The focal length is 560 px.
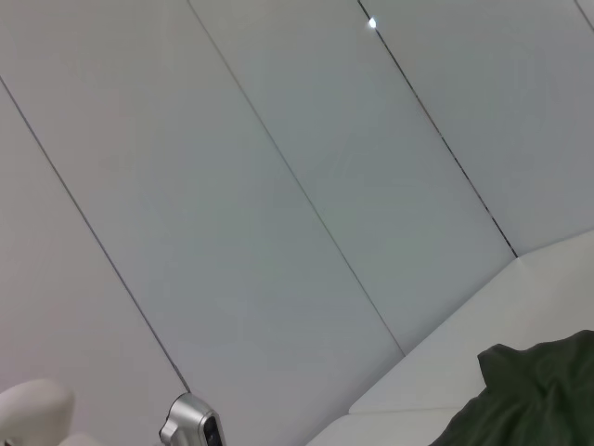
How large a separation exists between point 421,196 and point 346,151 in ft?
0.65

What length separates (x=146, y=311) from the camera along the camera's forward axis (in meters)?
0.90

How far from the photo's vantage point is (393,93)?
1238 millimetres

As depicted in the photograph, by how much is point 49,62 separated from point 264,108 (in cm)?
38.2

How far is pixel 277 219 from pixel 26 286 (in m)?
0.43

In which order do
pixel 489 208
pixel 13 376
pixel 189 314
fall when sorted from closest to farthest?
pixel 13 376, pixel 189 314, pixel 489 208

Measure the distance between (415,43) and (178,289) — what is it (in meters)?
0.72

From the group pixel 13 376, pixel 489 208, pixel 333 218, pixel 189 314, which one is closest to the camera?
pixel 13 376

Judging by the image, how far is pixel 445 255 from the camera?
1208 millimetres

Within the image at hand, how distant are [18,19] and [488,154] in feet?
3.04

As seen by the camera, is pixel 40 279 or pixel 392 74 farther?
pixel 392 74

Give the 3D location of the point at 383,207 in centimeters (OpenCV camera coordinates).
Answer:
(17.1, -3.7, 117.0)

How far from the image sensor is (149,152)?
0.97m

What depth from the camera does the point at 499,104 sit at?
1.14 meters

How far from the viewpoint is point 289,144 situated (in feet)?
3.63

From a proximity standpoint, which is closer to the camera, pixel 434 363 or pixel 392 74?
pixel 434 363

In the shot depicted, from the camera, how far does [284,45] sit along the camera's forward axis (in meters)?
1.14

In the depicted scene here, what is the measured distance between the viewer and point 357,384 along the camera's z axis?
1.04 meters

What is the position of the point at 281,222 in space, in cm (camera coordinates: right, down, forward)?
(-3.8, -0.5, 105.9)

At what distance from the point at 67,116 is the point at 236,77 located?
320 millimetres

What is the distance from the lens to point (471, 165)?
1.26 metres

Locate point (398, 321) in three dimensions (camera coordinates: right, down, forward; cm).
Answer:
(19.2, 19.2, 111.8)

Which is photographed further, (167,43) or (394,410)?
(167,43)
